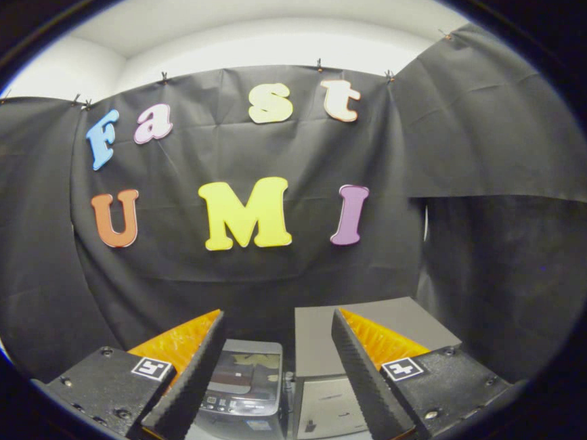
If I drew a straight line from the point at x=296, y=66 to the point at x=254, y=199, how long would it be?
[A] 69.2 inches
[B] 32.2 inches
[B] 32.2 inches
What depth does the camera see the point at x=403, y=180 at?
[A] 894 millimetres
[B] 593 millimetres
[A] 894 millimetres
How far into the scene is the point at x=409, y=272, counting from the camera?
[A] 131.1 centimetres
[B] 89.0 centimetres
[B] 89.0 centimetres
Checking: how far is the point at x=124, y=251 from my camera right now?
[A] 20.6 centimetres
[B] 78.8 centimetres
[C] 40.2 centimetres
[B] 78.8 centimetres
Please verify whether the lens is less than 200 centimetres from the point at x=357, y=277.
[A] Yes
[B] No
[A] Yes
